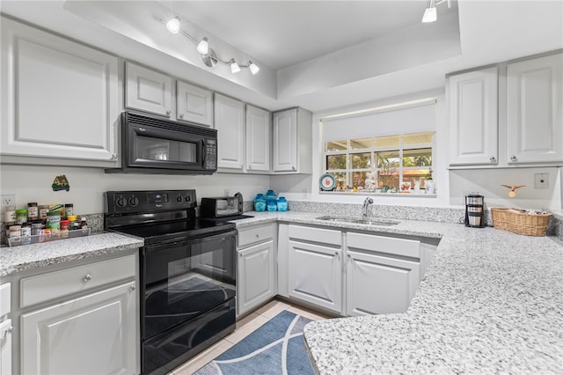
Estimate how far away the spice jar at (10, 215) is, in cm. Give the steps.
Opposite edges: (9, 205), (9, 224)
Actual span ≈ 10.6 cm
Span in the image = 224 − 205 = 19 px
Focal length ≈ 270 px
Depth = focal length × actual span / span in the image = 270 × 10.6 / 19 = 150.6 cm
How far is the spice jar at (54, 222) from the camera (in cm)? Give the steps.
Opposite edges: (53, 211), (53, 231)
Actual span ≈ 12.5 cm
Span in the image = 231 − 211 = 20 px
Depth = focal length × actual span / span in the image = 270 × 12.5 / 20 = 168.8 cm
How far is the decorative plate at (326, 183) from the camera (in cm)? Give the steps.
Opposite edges: (327, 173), (327, 191)
Actual span ≈ 21.8 cm
Span in the image = 191 − 173 = 18 px
Depth = focal length × actual span / span in the image = 270 × 21.8 / 18 = 327.0 cm
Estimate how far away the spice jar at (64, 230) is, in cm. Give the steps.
Opposite edges: (65, 219), (64, 238)
Actual span ≈ 11.7 cm
Span in the image = √((65 − 64)² + (238 − 219)²) = 19 px
Depth = focal length × actual span / span in the image = 270 × 11.7 / 19 = 166.3 cm
